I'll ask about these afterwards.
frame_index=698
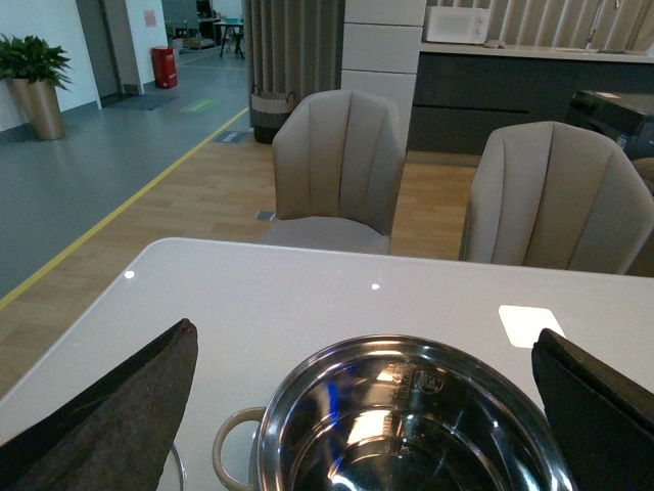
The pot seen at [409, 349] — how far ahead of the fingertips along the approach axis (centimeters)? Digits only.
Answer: 22.1
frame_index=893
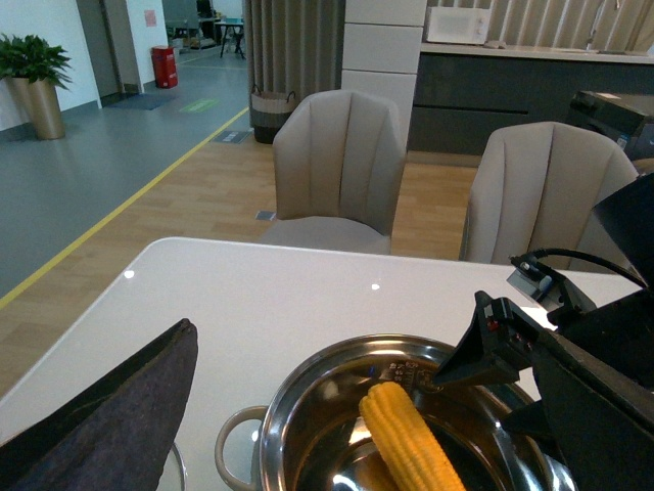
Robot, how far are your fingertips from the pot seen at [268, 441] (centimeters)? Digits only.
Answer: 26.2
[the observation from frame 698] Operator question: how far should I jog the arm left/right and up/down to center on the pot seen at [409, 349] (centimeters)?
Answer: 7.4 to the right; 21.4 down
